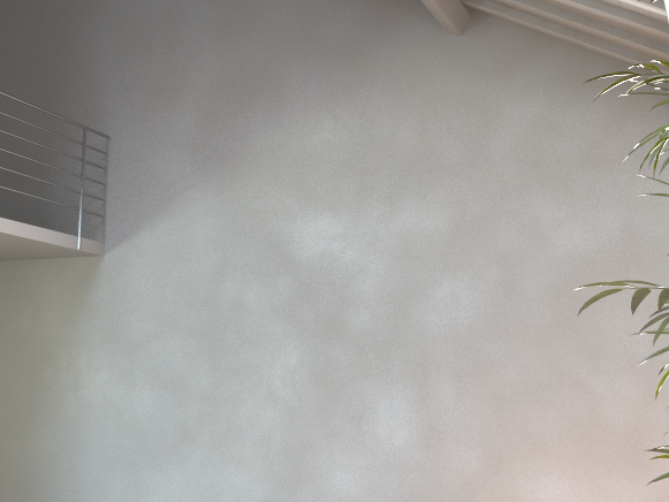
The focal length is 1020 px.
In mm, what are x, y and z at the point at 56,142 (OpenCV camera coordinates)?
(-2485, -975, 9247)

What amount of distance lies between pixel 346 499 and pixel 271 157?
9.19 ft

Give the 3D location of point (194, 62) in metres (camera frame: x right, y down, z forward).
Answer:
(-1.20, -1.62, 8.82)

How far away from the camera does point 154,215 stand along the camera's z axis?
8746mm

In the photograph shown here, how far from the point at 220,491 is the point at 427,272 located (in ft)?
7.92

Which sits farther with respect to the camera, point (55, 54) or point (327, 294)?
point (55, 54)

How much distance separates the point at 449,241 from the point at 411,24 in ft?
5.84

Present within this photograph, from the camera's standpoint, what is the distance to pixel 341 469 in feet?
25.6

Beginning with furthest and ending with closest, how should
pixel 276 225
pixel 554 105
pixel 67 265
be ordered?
1. pixel 67 265
2. pixel 276 225
3. pixel 554 105

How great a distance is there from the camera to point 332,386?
7915 mm

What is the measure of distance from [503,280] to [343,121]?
73.0 inches

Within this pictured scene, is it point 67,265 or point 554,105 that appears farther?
point 67,265

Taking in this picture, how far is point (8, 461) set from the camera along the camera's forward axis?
8.96 meters

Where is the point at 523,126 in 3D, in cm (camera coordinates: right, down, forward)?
(142, -94, 762)

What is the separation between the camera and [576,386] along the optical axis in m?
7.21

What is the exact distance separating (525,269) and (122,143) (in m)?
3.74

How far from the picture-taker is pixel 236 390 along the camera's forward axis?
8.22 metres

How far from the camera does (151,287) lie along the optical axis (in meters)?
8.66

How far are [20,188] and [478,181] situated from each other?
168 inches

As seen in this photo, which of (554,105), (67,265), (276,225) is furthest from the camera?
(67,265)

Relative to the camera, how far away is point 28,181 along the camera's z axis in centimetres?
931

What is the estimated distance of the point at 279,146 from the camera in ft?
27.5

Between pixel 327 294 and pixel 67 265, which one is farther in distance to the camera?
pixel 67 265
